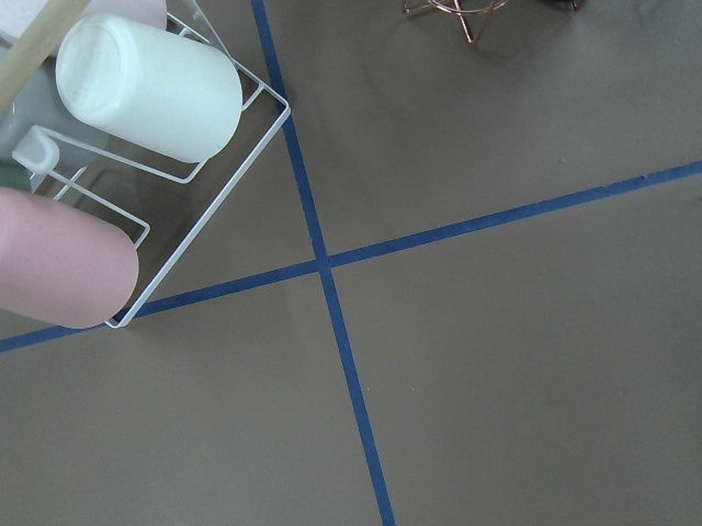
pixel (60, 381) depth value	41.6 cm.
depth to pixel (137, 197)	41.6 cm.
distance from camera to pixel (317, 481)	41.0 cm.
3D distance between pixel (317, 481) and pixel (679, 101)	42.2 cm.
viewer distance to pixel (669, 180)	40.7 cm.
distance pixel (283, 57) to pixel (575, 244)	28.0 cm.
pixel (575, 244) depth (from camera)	40.8 cm.
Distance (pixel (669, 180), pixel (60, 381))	51.8 cm.
